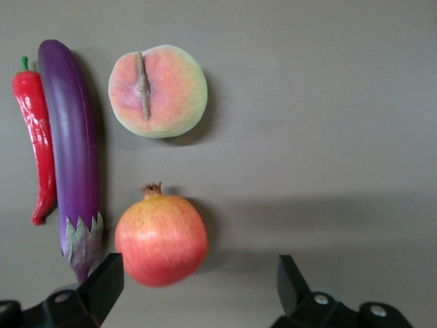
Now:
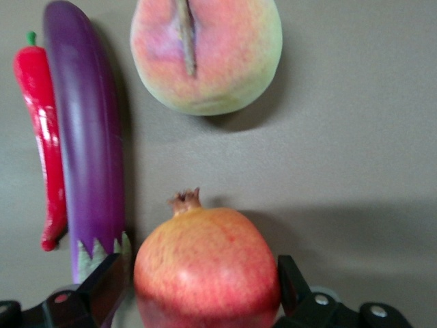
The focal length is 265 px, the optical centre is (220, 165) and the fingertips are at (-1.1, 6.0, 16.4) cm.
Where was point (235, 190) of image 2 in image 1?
[179, 185]
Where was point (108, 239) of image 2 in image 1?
[87, 217]
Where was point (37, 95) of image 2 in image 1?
[32, 111]
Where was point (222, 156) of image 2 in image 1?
[169, 162]
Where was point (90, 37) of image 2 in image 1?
[76, 73]
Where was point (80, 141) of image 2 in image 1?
[68, 149]
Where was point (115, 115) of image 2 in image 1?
[94, 130]
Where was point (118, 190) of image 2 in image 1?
[95, 183]
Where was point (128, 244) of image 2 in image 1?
[101, 221]
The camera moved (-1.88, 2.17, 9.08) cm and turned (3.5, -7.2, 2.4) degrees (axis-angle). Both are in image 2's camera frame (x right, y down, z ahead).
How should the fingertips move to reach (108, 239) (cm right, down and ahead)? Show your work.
In image 1: (87, 217)
Lens distortion: small
Without the rotation = (87, 217) rotated by (-3.5, 7.2, -2.4) degrees = (127, 236)
Disparity in x = 127 − 108 = 19 px
Pixels from centre = 127 − 220 = -93 px
Depth = (focal length × move right − pixels from centre × move ahead) / disparity = (265 × (-1.88) − (-93) × 9.08) / 19 = (-498.2 − (-844.44)) / 19 = 346.24 / 19 = 18.2 cm
Right of the camera ≈ -7.8 cm
Down from the camera ≈ 5.2 cm
Offset = (right, down, depth) − fingertips = (-7.8, 5.2, 18.2) − (-1.1, 6.0, 16.4) = (-6.7, -0.8, 1.8) cm
If I closed now, would that point be between the fingertips? no
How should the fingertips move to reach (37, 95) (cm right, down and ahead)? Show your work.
In image 1: (32, 111)
Lens distortion: small
Without the rotation = (32, 111) rotated by (-3.5, 7.2, -2.4) degrees = (78, 138)
Disparity in y = 138 − 95 = 43 px
Pixels from centre = 138 − 165 = -27 px
Depth = (focal length × move down − pixels from centre × move ahead) / disparity = (265 × 2.17 − (-27) × 9.08) / 43 = (575.05 − (-245.16)) / 43 = 820.21 / 43 = 19.1 cm
Right of the camera ≈ -13.4 cm
Down from the camera ≈ -5.1 cm
Offset = (right, down, depth) − fingertips = (-13.4, -5.1, 19.1) − (-1.1, 6.0, 16.4) = (-12.3, -11.1, 2.7) cm
If I closed now, would that point be between the fingertips? no
